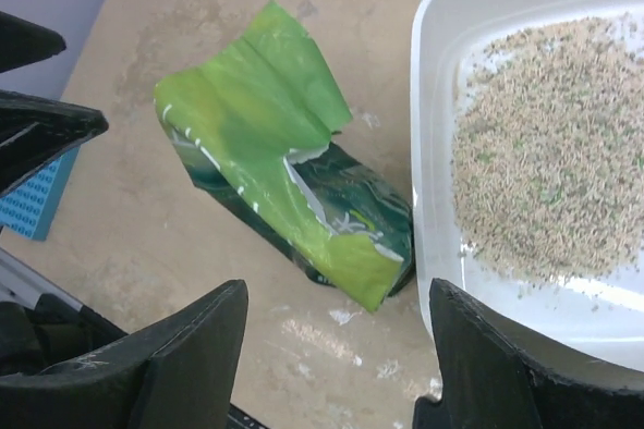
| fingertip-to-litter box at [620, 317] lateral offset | 23.6 cm to the right |
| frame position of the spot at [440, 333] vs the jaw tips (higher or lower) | lower |
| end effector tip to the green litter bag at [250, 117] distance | 19.2 cm |
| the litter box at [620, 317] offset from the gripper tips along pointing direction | 9.4 cm |
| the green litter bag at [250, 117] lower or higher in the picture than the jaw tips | higher |
